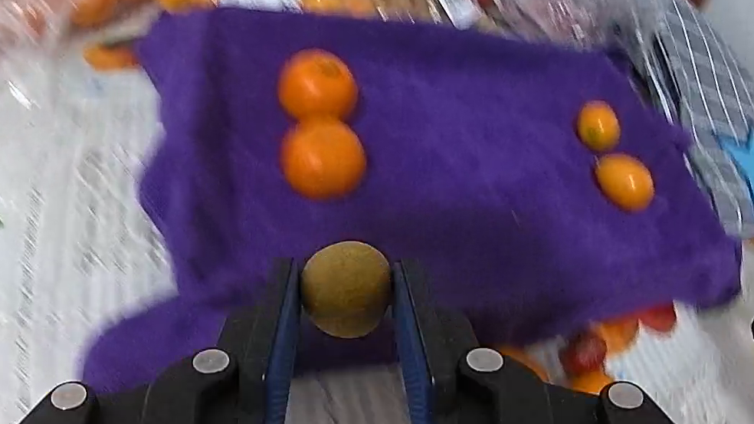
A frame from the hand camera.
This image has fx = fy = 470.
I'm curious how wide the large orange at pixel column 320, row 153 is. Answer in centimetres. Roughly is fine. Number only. 4
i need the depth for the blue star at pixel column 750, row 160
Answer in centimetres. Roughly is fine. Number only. 34
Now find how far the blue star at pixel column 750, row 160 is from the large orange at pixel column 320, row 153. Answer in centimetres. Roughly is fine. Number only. 44
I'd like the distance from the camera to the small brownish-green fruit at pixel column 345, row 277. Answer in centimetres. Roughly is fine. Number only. 11
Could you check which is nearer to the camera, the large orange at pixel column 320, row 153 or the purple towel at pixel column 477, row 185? large orange
